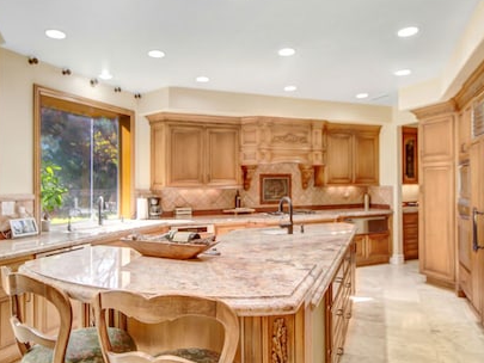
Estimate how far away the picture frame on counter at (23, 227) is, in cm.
337.3
